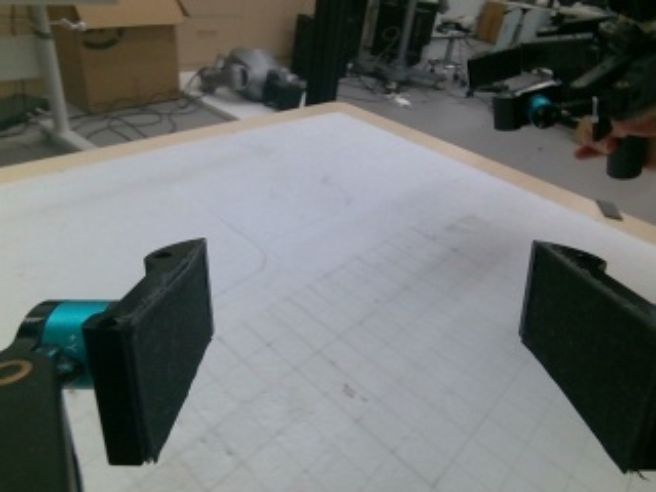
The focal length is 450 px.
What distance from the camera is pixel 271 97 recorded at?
8.161ft

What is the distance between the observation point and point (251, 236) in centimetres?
36.8

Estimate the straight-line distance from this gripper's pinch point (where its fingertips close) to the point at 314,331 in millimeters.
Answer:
182

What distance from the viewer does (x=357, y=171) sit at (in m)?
0.505

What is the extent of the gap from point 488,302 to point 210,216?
0.239 meters

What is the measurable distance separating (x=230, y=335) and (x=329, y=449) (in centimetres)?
9.4

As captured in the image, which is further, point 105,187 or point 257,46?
point 257,46

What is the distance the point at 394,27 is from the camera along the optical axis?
363.1cm

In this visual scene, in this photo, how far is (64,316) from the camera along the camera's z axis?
0.075 m

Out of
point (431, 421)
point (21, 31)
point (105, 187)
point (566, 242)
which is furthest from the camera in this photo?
point (21, 31)

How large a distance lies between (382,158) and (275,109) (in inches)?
81.74

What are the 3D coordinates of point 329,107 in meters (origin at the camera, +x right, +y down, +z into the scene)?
(0.001, -0.226, 0.728)

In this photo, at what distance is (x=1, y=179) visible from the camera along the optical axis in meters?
0.399

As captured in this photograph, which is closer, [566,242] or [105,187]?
[105,187]

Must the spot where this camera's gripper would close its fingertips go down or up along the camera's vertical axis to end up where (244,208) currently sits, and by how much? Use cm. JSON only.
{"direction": "up", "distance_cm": 4.2}

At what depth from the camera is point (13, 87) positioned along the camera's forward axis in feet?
6.898

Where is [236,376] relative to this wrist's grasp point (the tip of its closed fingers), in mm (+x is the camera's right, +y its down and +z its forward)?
(-60, 66, 137)

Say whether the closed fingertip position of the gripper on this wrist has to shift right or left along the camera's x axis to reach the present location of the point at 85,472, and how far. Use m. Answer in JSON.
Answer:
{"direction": "left", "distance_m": 0.117}

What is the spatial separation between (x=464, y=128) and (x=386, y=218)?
8.770ft

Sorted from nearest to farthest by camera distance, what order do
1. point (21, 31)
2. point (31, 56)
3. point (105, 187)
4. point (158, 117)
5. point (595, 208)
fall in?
point (105, 187) < point (595, 208) < point (31, 56) < point (21, 31) < point (158, 117)

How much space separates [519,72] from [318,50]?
1254 millimetres

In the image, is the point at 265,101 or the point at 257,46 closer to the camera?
the point at 265,101

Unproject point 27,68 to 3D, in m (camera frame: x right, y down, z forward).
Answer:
(-1.135, -0.670, 1.657)

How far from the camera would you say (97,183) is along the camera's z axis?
403 mm

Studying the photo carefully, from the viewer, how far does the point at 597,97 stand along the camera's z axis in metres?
0.256

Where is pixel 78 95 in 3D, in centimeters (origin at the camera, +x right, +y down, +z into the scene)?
(-124.4, -75.3, 219.6)

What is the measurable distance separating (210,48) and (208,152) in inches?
109.66
